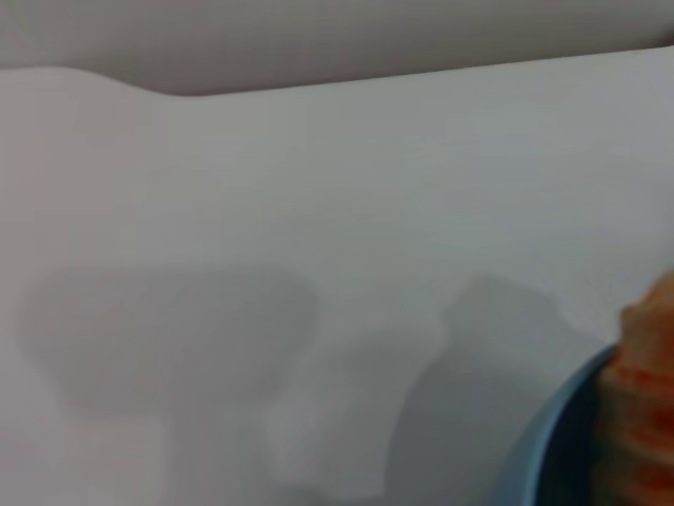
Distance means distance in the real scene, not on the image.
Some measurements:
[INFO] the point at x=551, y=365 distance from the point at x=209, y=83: 203 mm
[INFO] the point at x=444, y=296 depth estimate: 268 mm
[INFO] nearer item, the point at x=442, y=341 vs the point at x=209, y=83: the point at x=442, y=341
